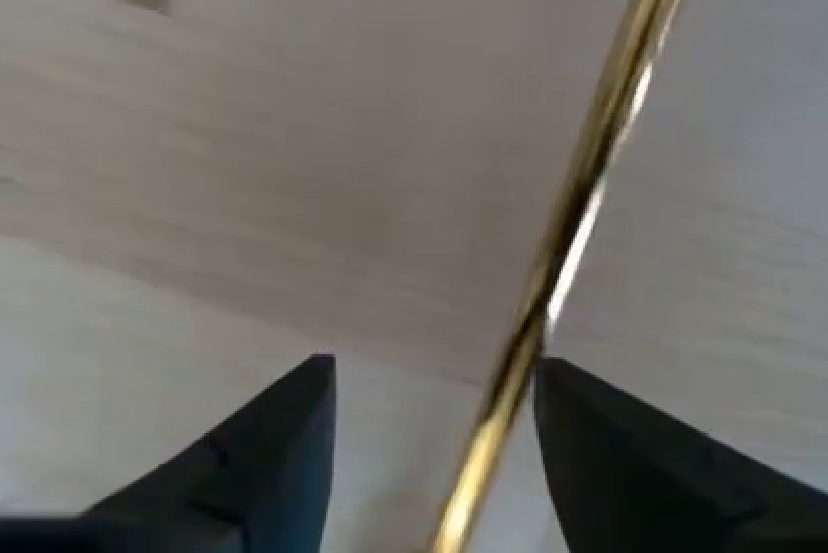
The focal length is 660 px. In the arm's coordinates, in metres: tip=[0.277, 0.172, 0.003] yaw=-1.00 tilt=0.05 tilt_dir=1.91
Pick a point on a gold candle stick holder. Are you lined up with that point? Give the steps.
Gold candle stick holder: at (577, 235)
Spot straight below the gripper: (443, 349)
Gap right in the image ≈ 0.022 m
Gap up in the image ≈ 0.023 m
Image right, in the arm's axes = (cos(yaw), sin(yaw)) = (cos(-1.00), sin(-1.00)) = (0.540, -0.841)
Image up, in the arm's axes = (-sin(yaw), cos(yaw)) = (0.841, 0.540)
Move = gap right × image right + gap up × image up = 0.022 × (0.540, -0.841) + 0.023 × (0.841, 0.540) = (0.031, -0.006) m
New position = tip + move = (0.277, 0.172) + (0.031, -0.006) = (0.308, 0.166) m
Distance to move = √(0.031² + (-0.006)²) = 0.032 m
Lined up (within 0.02 m)? 0.032 ≥ 0.02, so no
